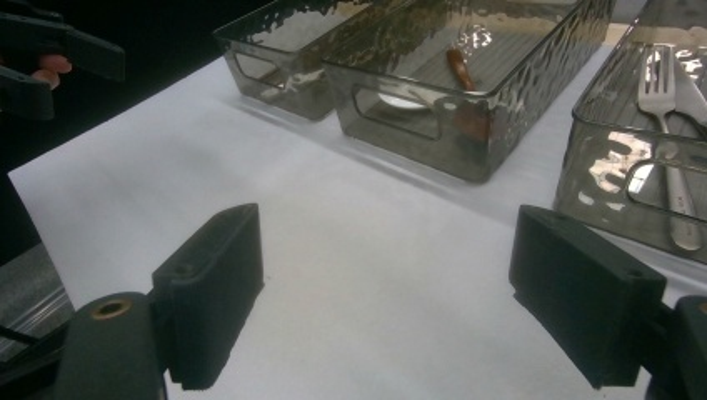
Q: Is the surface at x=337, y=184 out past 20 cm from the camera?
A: yep
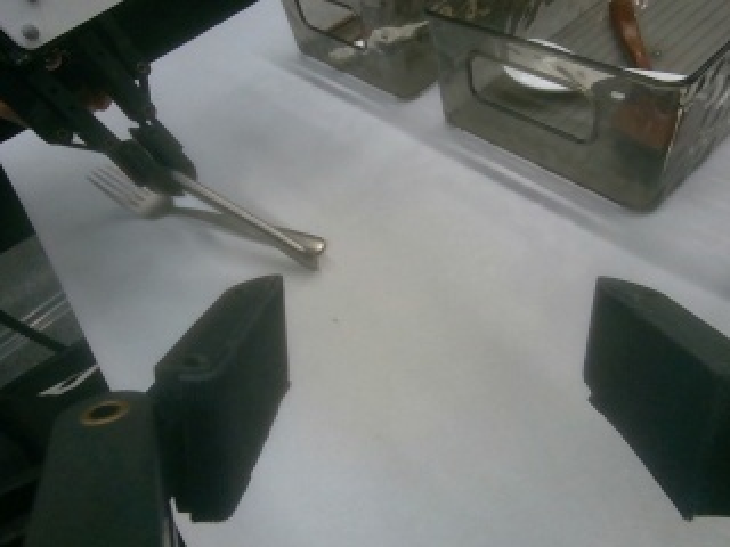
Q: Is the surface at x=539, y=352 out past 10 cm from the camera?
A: yep
